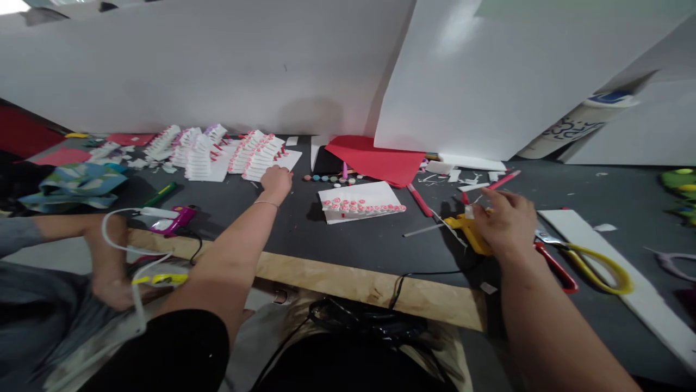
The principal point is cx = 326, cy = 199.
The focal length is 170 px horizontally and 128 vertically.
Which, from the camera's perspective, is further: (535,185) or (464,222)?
(535,185)

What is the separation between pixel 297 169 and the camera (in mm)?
537

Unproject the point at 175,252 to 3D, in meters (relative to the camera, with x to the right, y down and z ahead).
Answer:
(-0.375, 0.174, 0.424)

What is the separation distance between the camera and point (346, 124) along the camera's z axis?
0.571 metres

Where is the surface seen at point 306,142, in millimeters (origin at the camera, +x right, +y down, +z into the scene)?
(-74, -273, 624)

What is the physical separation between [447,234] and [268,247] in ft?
1.296

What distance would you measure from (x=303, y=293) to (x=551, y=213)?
0.641 m

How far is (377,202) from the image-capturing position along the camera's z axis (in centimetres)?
38.7

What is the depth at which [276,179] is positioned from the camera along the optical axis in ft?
1.444

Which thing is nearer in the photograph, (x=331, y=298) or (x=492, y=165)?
(x=331, y=298)

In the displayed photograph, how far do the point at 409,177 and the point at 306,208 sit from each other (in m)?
0.298

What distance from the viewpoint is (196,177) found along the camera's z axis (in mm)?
563

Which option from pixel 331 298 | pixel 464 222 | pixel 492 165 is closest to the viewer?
pixel 464 222

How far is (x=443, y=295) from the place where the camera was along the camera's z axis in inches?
11.81

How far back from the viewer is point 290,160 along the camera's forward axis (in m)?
0.556

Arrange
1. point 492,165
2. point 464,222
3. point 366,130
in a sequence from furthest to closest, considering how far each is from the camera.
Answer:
point 366,130, point 492,165, point 464,222

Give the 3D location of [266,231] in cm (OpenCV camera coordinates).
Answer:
(-12.3, 8.7, 34.7)

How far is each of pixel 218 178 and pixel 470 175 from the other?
0.742m

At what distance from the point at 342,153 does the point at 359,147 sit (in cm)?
6.2

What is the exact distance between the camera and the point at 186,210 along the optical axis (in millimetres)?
468

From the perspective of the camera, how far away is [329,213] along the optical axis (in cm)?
41.2

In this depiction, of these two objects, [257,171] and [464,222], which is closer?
[464,222]

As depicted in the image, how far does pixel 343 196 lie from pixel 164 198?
55.9cm
